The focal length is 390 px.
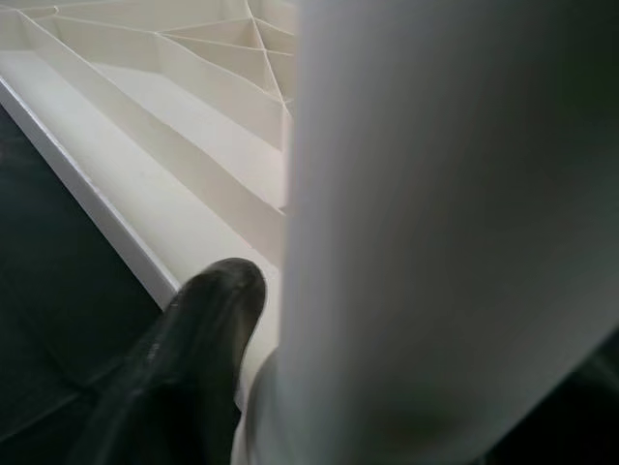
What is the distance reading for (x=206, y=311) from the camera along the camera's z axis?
0.218 ft

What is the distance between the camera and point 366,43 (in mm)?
86

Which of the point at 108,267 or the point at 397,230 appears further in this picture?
the point at 108,267

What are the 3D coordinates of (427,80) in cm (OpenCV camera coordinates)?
(2.0, -2.5, 6.7)

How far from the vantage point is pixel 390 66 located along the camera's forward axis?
7.7 cm

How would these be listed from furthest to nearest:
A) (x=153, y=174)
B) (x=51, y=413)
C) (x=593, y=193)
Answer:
(x=153, y=174)
(x=51, y=413)
(x=593, y=193)

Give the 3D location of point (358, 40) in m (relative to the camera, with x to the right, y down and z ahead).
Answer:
(0.011, -0.043, 0.090)

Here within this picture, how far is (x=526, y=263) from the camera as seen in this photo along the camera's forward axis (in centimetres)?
7.1

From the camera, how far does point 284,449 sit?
2.80 inches

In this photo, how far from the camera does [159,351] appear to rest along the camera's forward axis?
61 millimetres

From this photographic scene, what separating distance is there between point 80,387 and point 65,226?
68mm

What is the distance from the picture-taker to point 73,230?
15.8 cm

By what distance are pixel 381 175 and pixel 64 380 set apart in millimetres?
119

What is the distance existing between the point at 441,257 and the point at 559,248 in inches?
0.71

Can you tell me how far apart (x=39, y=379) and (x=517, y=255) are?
14.0 centimetres

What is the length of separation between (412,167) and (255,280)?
42 millimetres

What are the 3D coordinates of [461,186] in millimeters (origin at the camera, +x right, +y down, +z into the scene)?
(24, -6, 61)

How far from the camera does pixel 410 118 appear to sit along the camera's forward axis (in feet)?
0.230

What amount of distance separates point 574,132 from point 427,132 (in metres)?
0.021

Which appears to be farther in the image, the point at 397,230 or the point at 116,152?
the point at 116,152

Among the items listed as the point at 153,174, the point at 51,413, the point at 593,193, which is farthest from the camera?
the point at 153,174

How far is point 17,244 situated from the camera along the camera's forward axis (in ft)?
0.508

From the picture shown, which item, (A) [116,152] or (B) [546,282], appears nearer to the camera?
(B) [546,282]
